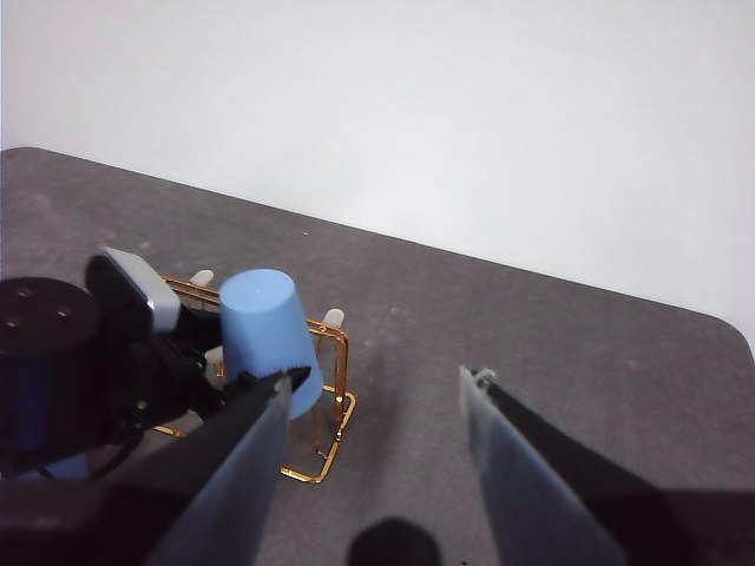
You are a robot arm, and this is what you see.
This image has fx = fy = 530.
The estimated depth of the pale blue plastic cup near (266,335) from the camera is 13.2 in.
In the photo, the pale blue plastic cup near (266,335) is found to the left of the gripper.
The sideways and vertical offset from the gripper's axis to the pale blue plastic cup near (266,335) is 3.0 in left and 3.2 in down.
